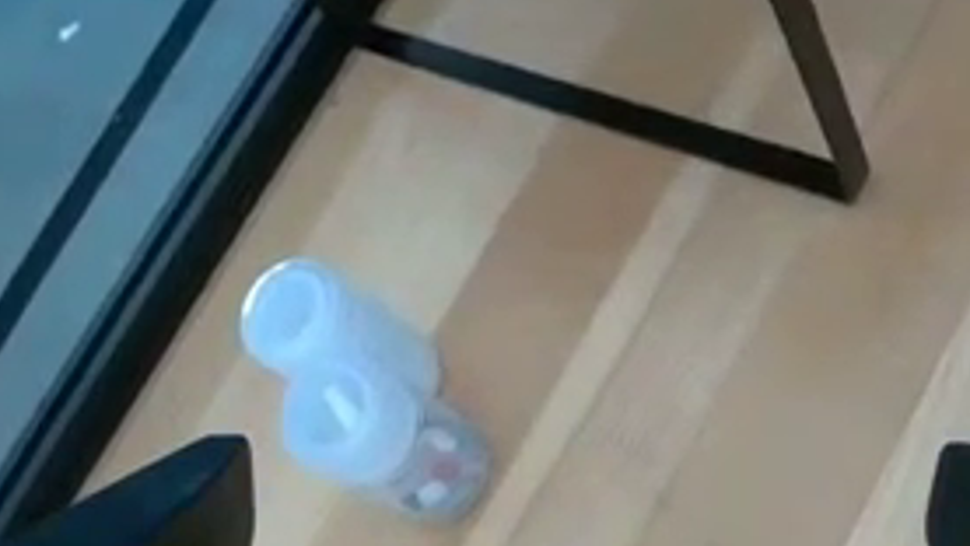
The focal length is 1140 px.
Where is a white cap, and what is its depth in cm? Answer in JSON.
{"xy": [351, 418], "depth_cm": 29.2}
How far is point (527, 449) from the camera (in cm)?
33.2
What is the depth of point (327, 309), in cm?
30.8
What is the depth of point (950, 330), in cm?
29.0
